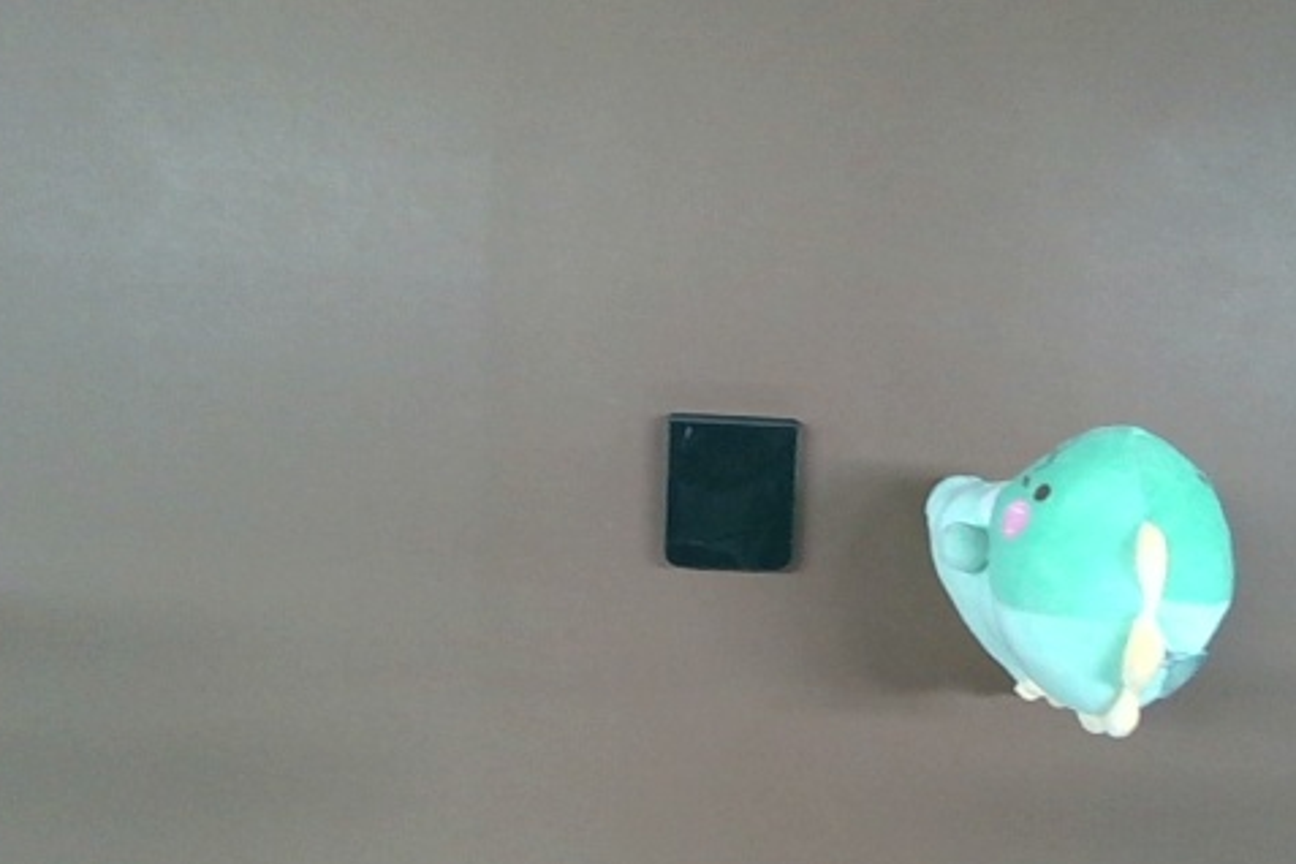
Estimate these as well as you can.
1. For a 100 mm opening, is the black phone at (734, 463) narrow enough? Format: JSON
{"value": true}
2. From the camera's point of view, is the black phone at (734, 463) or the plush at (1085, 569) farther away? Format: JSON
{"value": "black phone"}
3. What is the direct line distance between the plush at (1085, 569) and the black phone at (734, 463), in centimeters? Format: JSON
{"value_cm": 22.9}
